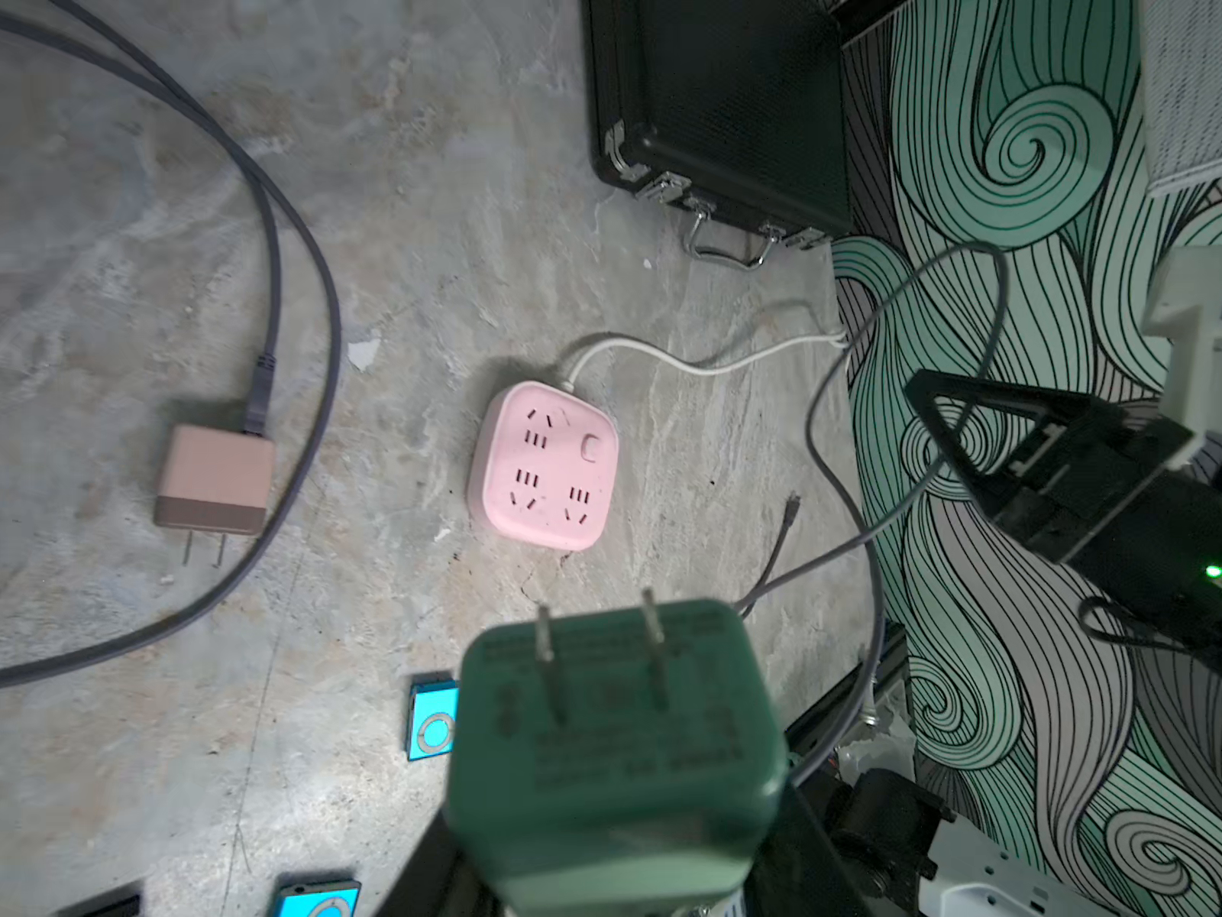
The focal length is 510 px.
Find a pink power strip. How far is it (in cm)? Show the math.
Position in the image: (543, 472)
Opposite edges: (529, 542), (561, 391)
Span in the image = √((561 − 529)² + (542 − 391)²) = 154 px
Physical span ≈ 9.7 cm
Depth = focal length × physical span ÷ span in the image = 510 × 9.7 ÷ 154 = 32.1 cm
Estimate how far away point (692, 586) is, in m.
0.464
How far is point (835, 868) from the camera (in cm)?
7.0
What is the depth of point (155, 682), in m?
0.244
